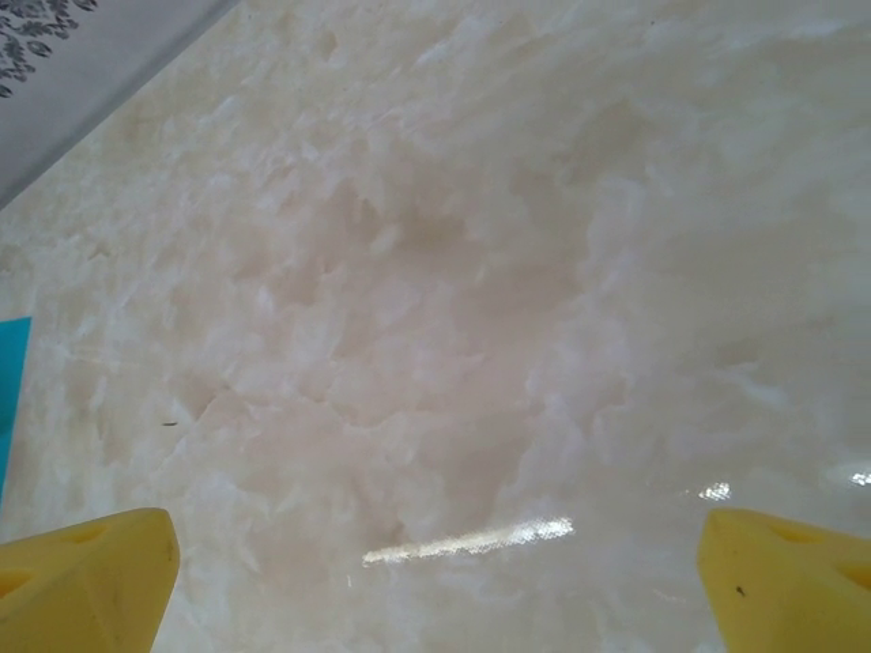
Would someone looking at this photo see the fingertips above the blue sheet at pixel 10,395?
No.
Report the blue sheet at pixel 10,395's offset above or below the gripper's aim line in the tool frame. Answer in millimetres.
142 millimetres down.
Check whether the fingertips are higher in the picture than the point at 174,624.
Yes.
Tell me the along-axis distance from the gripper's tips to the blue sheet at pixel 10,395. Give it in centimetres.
26.8 centimetres.
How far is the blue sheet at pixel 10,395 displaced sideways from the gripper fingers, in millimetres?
318 millimetres to the left.
